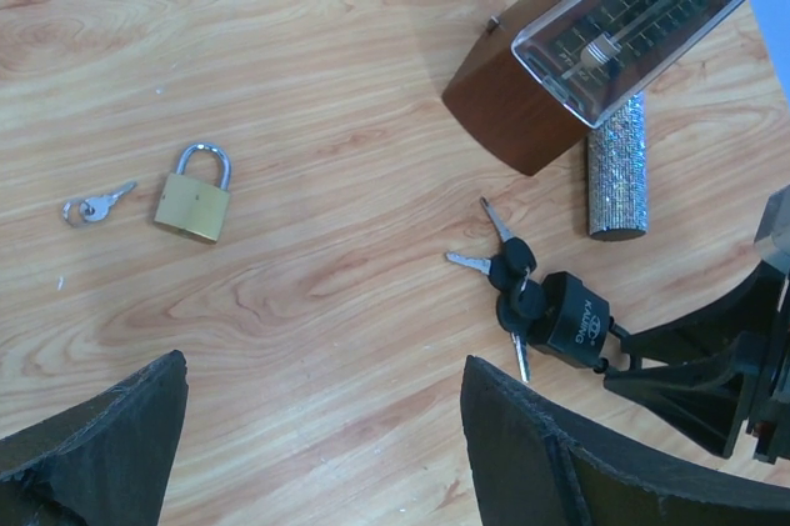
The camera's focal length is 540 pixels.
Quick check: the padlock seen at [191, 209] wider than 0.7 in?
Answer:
Yes
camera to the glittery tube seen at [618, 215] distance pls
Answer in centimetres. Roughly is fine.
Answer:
39 cm
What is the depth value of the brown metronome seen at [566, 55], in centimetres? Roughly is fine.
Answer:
32 cm
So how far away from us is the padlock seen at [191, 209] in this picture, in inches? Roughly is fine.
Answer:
12 in
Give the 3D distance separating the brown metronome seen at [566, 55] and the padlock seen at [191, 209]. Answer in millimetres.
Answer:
241 mm
